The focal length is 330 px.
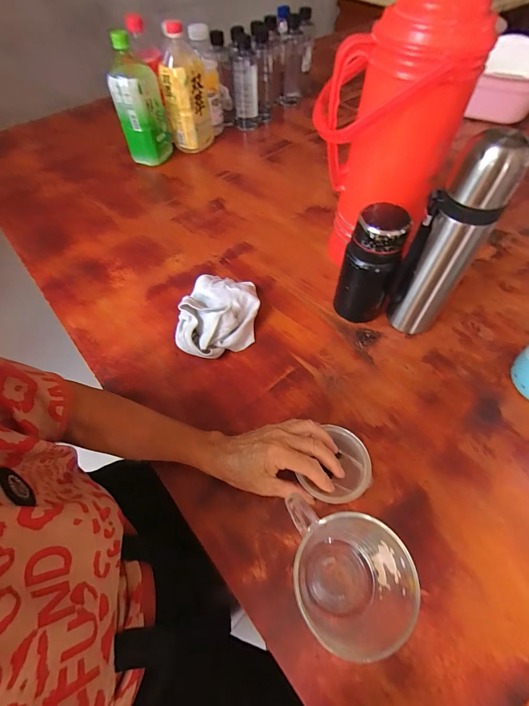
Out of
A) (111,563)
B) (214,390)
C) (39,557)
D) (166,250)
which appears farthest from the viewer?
(166,250)

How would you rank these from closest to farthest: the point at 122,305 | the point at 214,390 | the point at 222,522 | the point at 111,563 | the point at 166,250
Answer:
1. the point at 111,563
2. the point at 222,522
3. the point at 214,390
4. the point at 122,305
5. the point at 166,250

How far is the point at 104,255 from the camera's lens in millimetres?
597

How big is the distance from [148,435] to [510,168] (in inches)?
17.22

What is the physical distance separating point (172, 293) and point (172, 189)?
0.308 m

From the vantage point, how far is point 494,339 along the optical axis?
48.4 cm

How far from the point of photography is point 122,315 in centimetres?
52.1

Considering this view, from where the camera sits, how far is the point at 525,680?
283 mm

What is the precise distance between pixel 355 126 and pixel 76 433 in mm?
464

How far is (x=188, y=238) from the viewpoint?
0.618 metres

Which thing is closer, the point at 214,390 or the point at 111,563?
the point at 111,563

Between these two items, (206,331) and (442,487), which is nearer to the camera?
(442,487)

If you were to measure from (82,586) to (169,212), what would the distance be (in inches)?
24.32

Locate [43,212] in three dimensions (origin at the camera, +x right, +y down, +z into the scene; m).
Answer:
(-0.450, -0.286, 0.674)

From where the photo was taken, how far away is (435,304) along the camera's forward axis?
1.450 feet

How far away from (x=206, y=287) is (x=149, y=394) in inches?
6.90

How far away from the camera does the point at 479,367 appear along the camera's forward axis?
453 mm

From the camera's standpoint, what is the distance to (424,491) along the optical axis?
14.38 inches

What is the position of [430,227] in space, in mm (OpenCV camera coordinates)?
(186, -141, 370)

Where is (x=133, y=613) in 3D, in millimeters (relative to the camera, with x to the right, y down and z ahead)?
(-126, 252, 320)

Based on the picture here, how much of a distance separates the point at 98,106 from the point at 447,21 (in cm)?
100.3

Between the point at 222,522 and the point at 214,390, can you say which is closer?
the point at 222,522

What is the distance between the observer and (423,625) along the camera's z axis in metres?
0.304
